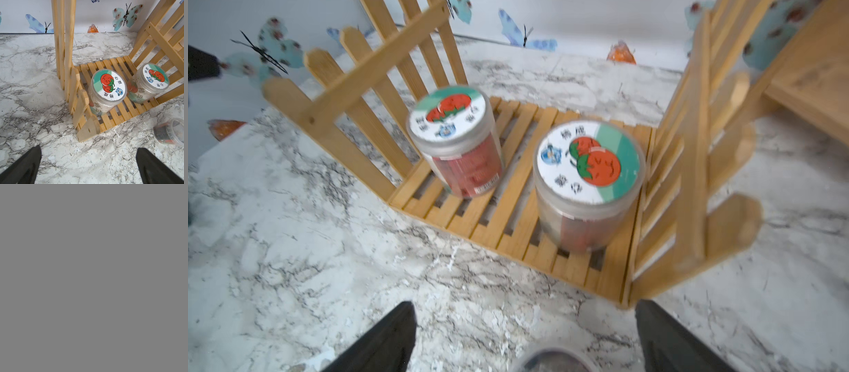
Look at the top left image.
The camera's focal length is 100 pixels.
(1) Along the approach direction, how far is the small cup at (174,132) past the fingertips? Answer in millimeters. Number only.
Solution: 131
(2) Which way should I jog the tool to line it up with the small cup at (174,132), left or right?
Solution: right
